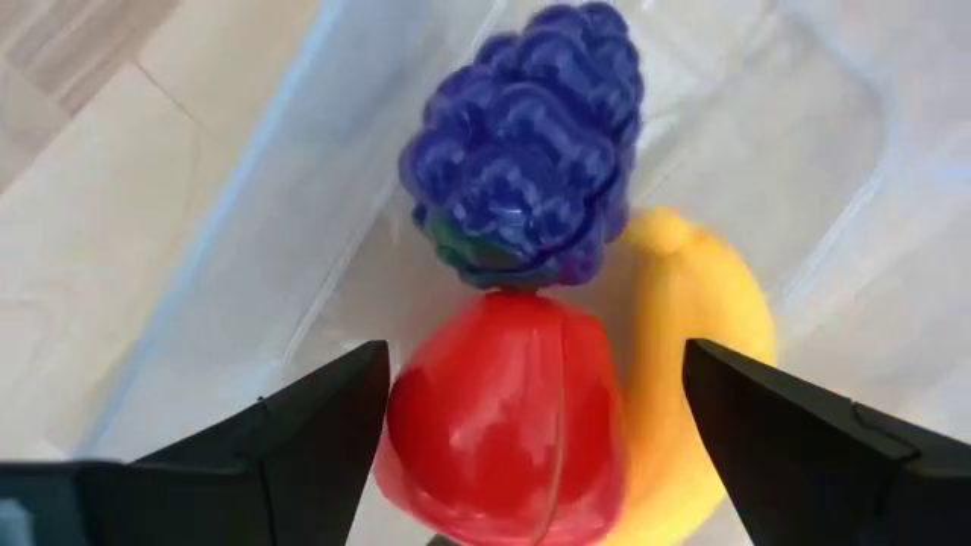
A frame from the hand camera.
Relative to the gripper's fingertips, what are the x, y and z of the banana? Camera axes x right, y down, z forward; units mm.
(38, -13, 4)

